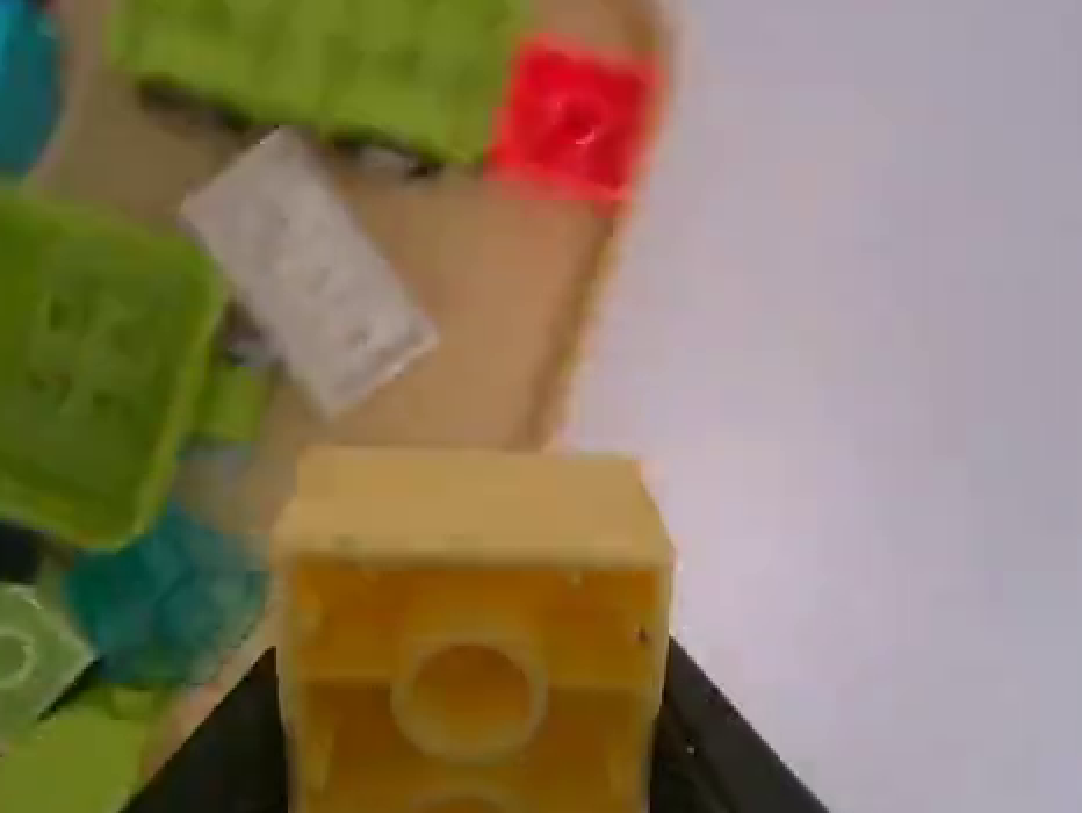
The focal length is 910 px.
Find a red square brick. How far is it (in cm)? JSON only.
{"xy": [576, 121], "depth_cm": 21.0}
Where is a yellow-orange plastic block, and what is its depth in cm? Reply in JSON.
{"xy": [470, 665], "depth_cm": 7.5}
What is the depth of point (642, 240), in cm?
23.3
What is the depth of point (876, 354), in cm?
23.2
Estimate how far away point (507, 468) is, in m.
0.09
